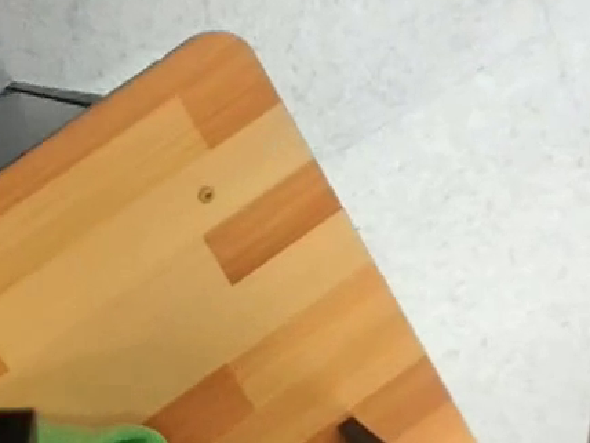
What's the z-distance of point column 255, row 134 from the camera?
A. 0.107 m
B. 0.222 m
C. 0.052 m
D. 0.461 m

D

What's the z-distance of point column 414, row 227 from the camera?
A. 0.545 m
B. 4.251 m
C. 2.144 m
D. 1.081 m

D

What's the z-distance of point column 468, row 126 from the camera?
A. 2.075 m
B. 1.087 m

B

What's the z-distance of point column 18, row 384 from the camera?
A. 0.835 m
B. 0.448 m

B

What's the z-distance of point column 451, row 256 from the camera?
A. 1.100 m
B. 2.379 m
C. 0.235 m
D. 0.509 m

A

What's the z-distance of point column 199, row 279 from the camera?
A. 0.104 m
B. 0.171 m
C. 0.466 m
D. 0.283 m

C

